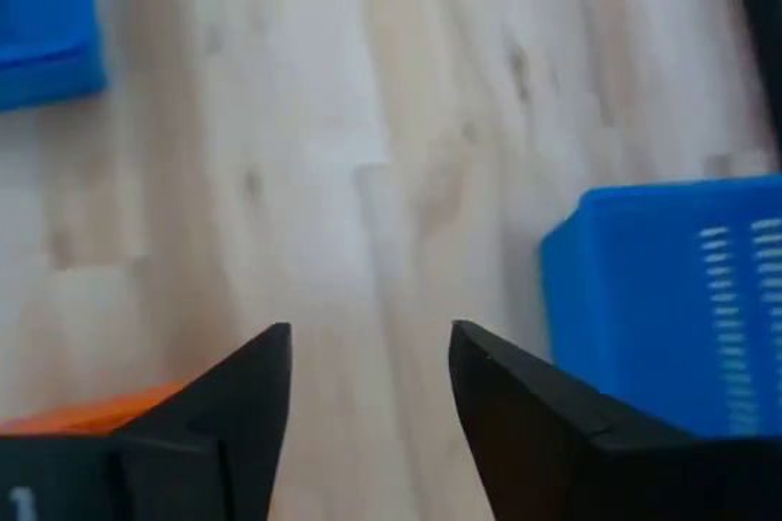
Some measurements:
The side-to-side move that centers the gripper on the blue basket seen at column 663, row 255 is 17.6 centimetres right.
Ignoring sideways offset, the blue basket seen at column 663, row 255 is ahead of the fingertips along the tool axis by 14.5 centimetres.
